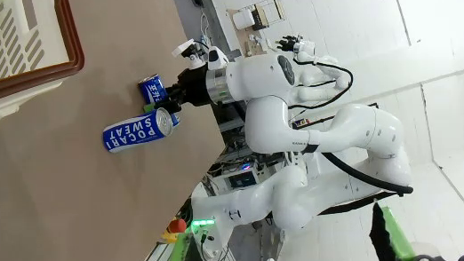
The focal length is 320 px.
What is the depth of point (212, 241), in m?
1.043
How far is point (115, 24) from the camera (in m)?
0.666
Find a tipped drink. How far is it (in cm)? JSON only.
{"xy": [152, 88], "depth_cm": 71.7}
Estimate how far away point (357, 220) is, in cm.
419.7
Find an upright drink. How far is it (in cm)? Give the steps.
Pixel: (137, 131)
Endpoints: (136, 117), (145, 143)
Apparent span = √((145 − 136)² + (143 − 117)²) = 28 px
Actual span ≈ 4.9 cm
Depth = focal length × actual span ÷ apparent span = 320 × 4.9 ÷ 28 = 56.0 cm
